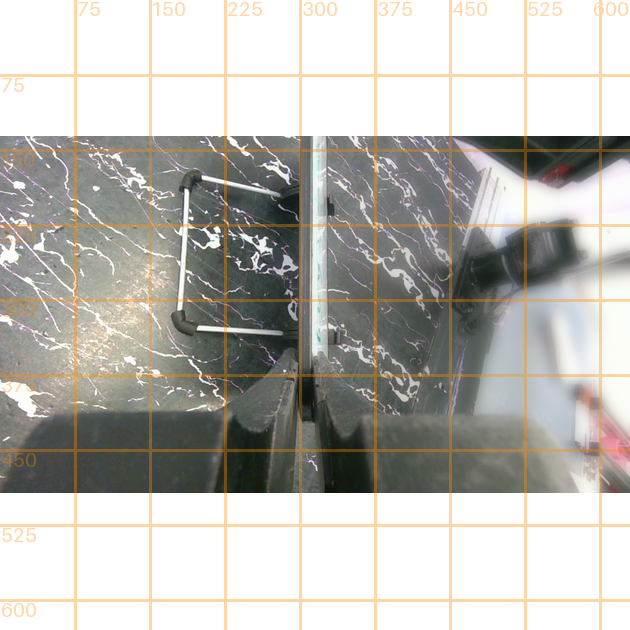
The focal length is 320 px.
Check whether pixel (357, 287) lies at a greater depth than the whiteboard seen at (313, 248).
Yes.
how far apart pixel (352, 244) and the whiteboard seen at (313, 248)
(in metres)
0.293
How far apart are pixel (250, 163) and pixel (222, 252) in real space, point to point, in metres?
0.115
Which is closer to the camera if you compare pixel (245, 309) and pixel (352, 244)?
pixel (245, 309)
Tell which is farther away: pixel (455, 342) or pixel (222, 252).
pixel (455, 342)
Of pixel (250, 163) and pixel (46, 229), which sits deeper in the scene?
pixel (250, 163)
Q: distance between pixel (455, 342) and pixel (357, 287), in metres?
0.206
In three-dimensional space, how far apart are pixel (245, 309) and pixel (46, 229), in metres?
0.167
